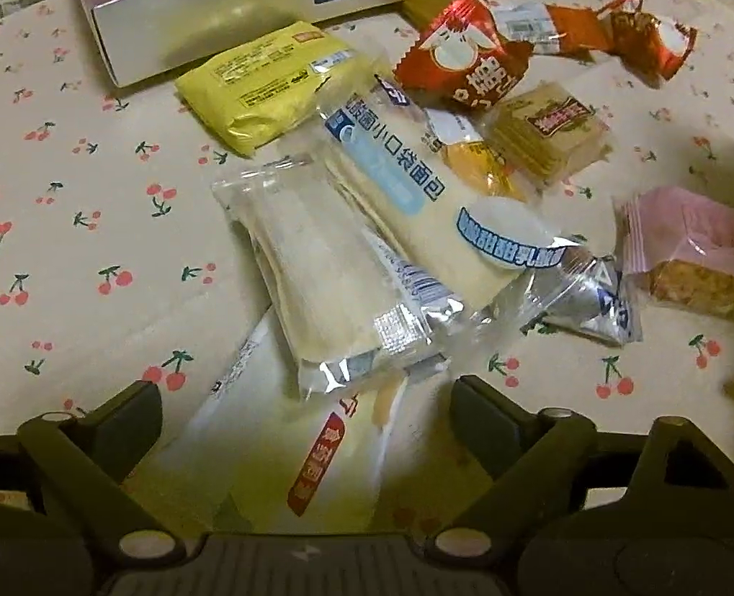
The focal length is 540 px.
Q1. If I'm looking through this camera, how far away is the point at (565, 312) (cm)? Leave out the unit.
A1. 17.0

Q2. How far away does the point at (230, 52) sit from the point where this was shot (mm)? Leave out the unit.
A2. 223

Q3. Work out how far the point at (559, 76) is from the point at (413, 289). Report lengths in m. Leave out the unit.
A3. 0.188

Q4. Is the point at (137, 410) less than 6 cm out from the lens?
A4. no

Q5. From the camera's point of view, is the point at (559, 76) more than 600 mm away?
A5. no

